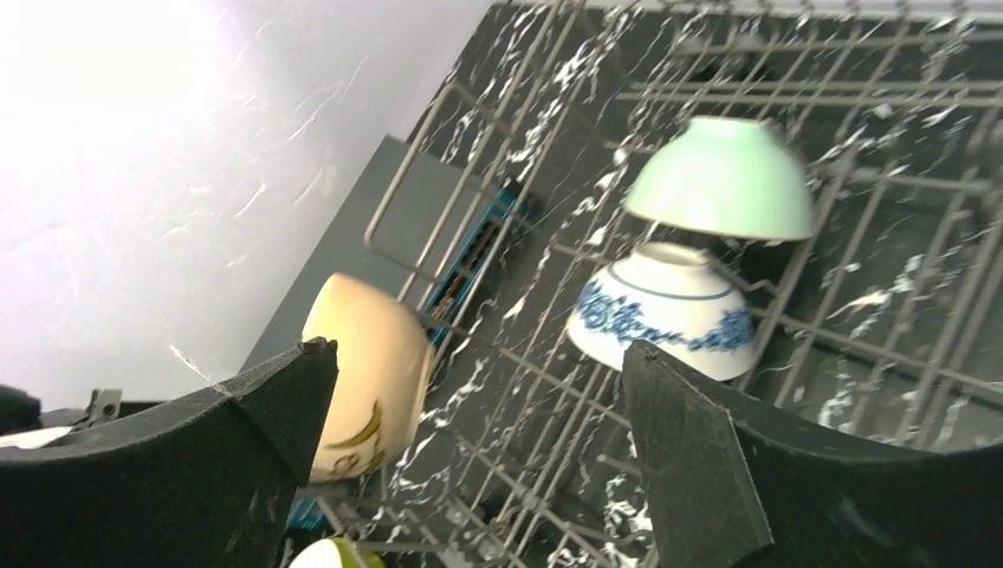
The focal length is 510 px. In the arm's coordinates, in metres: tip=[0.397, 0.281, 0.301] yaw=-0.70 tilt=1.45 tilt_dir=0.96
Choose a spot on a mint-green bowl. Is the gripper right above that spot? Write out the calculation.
Mint-green bowl: pixel (719, 186)
Going straight down, the gripper lands at: (746, 483)
Error right in the image ~ 0.055 m (measured in the arm's xy plane; from this camera angle, the point appears left of the landing spot)
Error up in the image ~ 0.139 m
Image right, in the arm's axes = (cos(yaw), sin(yaw)) = (cos(-0.70), sin(-0.70)) = (0.765, -0.644)
Image up, in the arm's axes = (-sin(yaw), cos(yaw)) = (0.644, 0.765)
Move = error right * image right + error up * image up = 0.055 * (0.765, -0.644) + 0.139 * (0.644, 0.765) = (0.132, 0.071) m
Target = tip + move = (0.397, 0.281) + (0.132, 0.071) = (0.529, 0.352) m
Length of the move = sqrt(0.132**2 + 0.071**2) = 0.150 m
Lined up (within 0.02 m)? 0.150 >= 0.02, so no
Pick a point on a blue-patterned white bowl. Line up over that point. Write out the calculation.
Blue-patterned white bowl: pixel (657, 298)
Going straight down, the gripper lands at: (746, 483)
Error right in the image ~ 0.007 m (measured in the arm's xy plane; from this camera angle, the point appears left of the landing spot)
Error up in the image ~ 0.082 m
Image right, in the arm's axes = (cos(yaw), sin(yaw)) = (cos(-0.70), sin(-0.70)) = (0.765, -0.644)
Image up, in the arm's axes = (-sin(yaw), cos(yaw)) = (0.644, 0.765)
Move = error right * image right + error up * image up = 0.007 * (0.765, -0.644) + 0.082 * (0.644, 0.765) = (0.058, 0.058) m
Target = tip + move = (0.397, 0.281) + (0.058, 0.058) = (0.455, 0.339) m
Length of the move = sqrt(0.058**2 + 0.058**2) = 0.082 m
Lined up before the move (within 0.02 m)? 0.082 >= 0.02, so no
